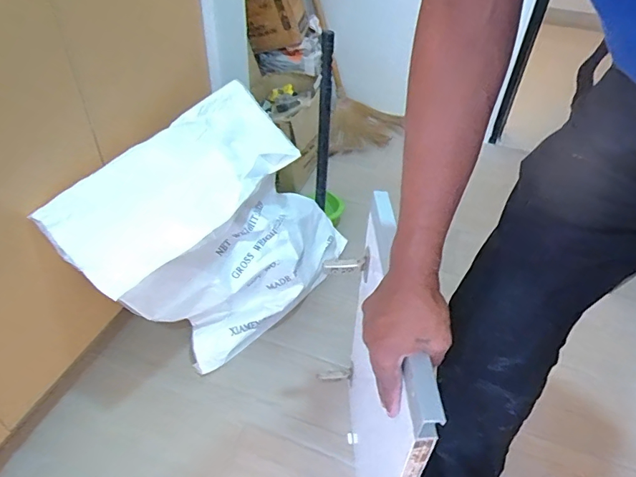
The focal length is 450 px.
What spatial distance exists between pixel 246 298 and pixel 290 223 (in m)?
0.202

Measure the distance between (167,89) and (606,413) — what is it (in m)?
1.153

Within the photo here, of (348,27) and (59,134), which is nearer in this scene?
(59,134)

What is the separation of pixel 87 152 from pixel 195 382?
1.709 ft

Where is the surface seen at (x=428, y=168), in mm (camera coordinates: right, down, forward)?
(100, -63, 406)

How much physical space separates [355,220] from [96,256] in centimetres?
98.0

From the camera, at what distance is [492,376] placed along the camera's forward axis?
22.48 inches

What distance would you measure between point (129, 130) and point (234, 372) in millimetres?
556

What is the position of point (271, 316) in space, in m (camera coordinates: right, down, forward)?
(-0.108, 0.181, 1.044)

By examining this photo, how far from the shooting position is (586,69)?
512mm

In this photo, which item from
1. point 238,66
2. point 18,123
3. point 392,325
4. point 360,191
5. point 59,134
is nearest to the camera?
point 392,325

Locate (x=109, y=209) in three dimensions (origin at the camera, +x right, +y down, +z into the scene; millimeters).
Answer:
(-339, -47, 730)

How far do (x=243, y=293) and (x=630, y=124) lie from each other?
0.798 metres

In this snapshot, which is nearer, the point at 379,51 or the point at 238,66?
the point at 238,66

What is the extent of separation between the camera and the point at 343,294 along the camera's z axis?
3.743ft

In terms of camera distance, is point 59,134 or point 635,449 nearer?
point 59,134

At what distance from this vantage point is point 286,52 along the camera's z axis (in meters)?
1.619

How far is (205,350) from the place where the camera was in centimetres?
98.2

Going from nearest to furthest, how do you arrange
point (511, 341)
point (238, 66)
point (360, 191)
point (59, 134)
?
point (511, 341), point (59, 134), point (238, 66), point (360, 191)

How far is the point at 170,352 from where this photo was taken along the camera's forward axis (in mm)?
1030

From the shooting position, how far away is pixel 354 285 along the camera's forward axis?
115.9cm

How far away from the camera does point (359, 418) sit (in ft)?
2.939

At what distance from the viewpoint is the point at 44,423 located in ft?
2.949
